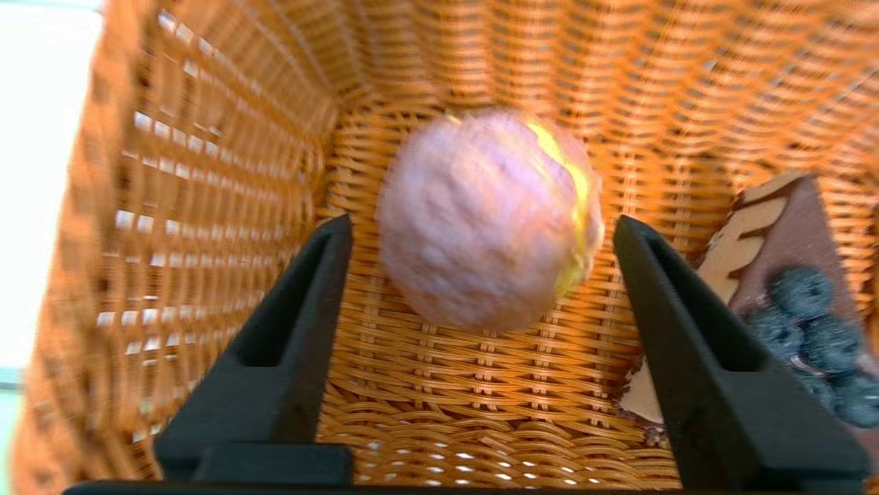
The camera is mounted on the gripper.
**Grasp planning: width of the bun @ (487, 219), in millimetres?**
72 millimetres

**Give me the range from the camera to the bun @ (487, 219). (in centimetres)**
12.5 centimetres.

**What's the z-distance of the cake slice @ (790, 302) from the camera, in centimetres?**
I'd estimate 13.2 centimetres.

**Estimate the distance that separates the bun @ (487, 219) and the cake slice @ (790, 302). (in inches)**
Straight line: 3.7 inches.

